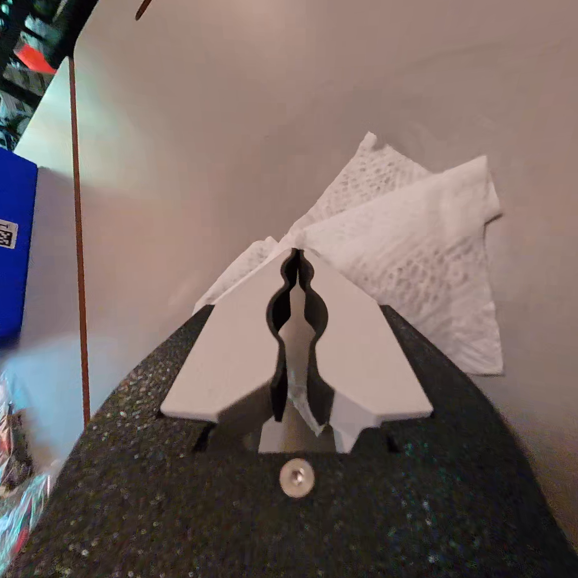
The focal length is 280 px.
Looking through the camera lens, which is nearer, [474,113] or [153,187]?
[474,113]

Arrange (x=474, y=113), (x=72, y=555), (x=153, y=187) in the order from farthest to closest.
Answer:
(x=153, y=187) → (x=474, y=113) → (x=72, y=555)

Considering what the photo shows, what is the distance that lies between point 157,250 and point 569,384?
0.843 ft

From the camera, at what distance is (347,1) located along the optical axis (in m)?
0.163

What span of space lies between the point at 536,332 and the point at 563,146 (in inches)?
2.67

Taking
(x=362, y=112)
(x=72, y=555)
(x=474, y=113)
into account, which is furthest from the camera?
(x=362, y=112)

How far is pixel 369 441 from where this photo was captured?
59 mm

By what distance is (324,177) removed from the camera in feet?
0.506

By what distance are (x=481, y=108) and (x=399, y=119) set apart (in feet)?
0.112

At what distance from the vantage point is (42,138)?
18.88 inches

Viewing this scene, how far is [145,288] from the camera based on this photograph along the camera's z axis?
0.785 feet

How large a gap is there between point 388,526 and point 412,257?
97 millimetres

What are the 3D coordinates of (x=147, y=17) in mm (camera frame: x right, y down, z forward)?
(-160, -309, 321)

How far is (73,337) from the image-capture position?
11.87 inches

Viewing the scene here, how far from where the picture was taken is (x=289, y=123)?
6.90 inches

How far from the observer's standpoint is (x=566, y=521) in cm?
8.5

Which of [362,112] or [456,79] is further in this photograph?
[362,112]

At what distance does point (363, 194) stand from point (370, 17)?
0.343 ft

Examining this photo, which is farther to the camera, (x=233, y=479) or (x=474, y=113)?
(x=474, y=113)

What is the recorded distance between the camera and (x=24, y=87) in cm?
185.2

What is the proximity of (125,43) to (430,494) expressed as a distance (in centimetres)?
49.9

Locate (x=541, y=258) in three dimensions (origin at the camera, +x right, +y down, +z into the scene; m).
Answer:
(0.090, -0.011, 0.097)

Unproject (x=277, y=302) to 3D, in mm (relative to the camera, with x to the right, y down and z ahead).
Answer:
(-4, 5, 101)
